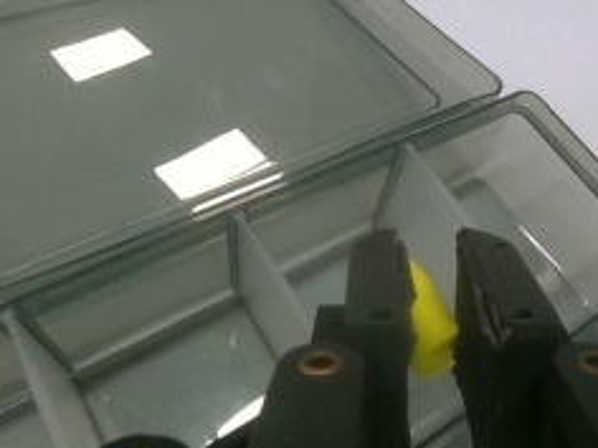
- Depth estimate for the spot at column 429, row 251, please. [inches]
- 6.0 in
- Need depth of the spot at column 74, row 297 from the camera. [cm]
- 11.7 cm
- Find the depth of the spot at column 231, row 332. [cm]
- 15.4 cm
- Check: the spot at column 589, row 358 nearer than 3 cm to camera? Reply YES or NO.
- NO
